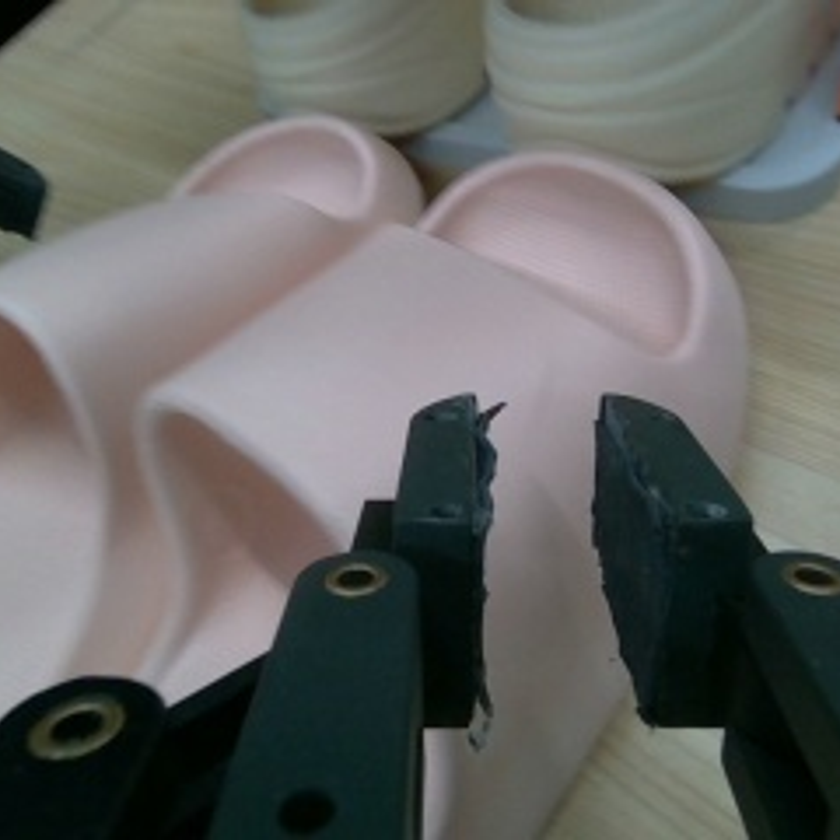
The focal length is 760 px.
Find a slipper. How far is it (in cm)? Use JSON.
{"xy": [652, 82], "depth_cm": 19.0}
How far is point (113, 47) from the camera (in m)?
0.43
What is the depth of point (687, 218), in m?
0.18
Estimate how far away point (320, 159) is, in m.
0.24
